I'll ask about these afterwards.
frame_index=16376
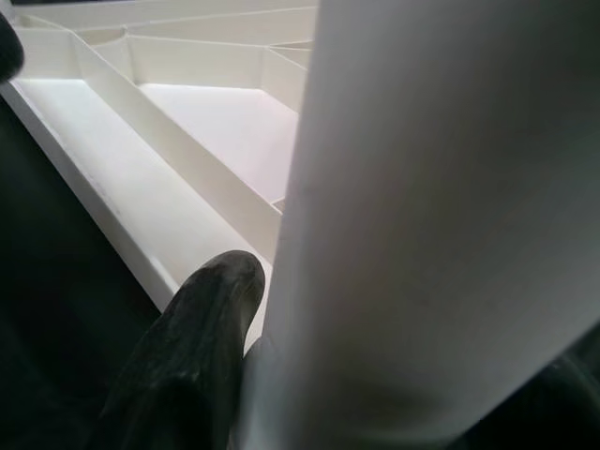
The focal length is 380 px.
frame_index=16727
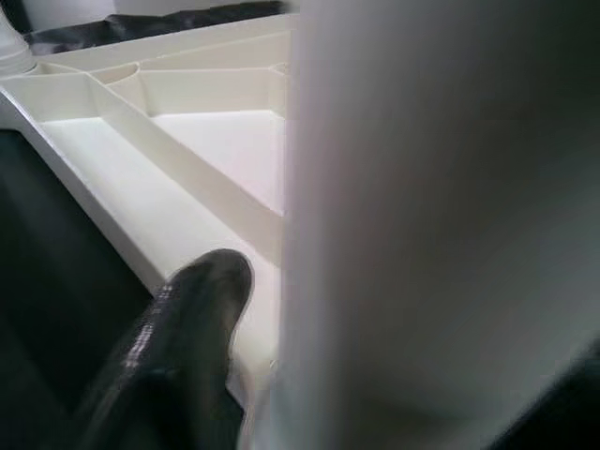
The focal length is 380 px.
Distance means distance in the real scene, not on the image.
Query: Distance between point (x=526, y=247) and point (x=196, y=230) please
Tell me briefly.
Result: 0.121 m
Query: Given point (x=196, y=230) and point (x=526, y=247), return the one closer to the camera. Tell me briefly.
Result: Point (x=526, y=247) is closer.
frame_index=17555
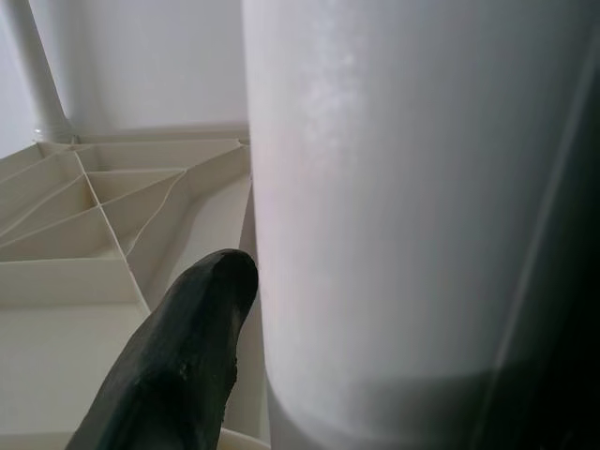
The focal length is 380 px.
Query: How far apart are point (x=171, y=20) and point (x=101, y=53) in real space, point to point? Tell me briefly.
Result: Just about 0.093 m.
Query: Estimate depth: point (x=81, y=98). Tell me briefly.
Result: Estimated at 0.471 m.
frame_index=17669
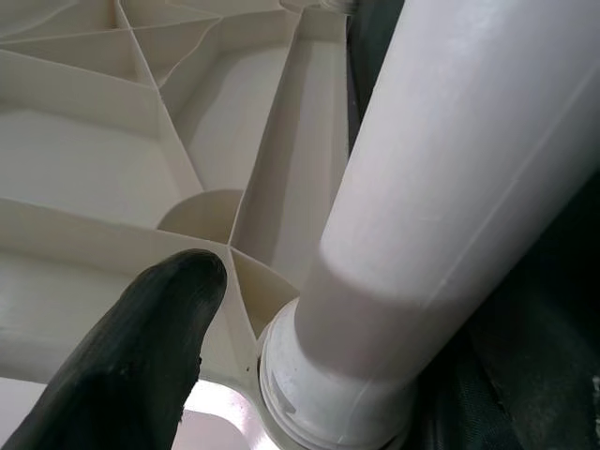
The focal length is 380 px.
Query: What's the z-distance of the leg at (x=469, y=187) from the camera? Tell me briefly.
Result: Estimated at 0.054 m.
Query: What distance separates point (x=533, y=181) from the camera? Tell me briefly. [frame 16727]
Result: Approximately 0.073 m.
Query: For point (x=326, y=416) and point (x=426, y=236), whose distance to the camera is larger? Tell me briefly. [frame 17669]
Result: Point (x=326, y=416) is the more distant one.
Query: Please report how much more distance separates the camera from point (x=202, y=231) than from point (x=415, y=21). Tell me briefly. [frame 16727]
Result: I'd say 0.101 m.
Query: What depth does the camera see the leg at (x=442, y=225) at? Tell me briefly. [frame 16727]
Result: It's roughly 0.079 m from the lens.
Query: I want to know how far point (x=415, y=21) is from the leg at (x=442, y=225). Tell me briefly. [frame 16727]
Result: Close to 0.040 m.
